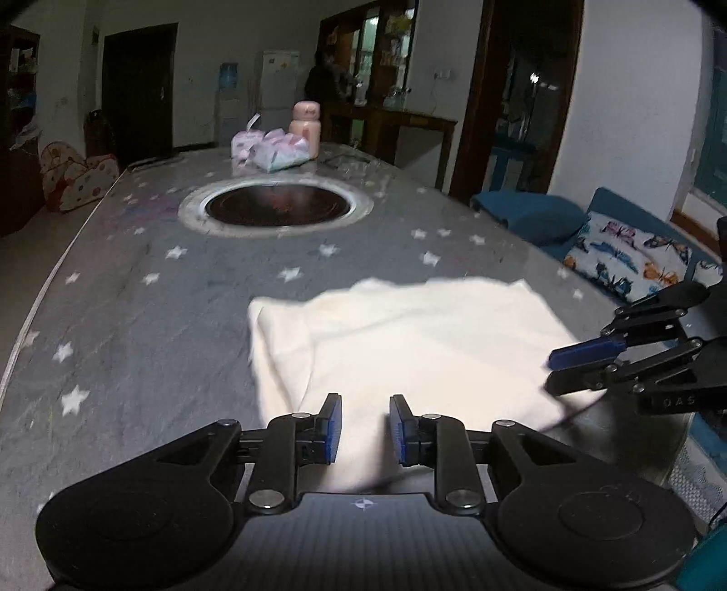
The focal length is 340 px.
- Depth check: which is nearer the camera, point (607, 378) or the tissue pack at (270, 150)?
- point (607, 378)
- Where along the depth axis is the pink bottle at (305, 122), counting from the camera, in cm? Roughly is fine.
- approx. 72 cm
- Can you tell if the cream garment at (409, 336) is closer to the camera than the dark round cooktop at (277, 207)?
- yes
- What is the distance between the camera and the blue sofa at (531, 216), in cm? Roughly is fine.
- approx. 121 cm
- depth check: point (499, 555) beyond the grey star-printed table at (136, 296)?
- no
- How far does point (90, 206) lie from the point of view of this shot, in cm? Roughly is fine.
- approx. 217 cm
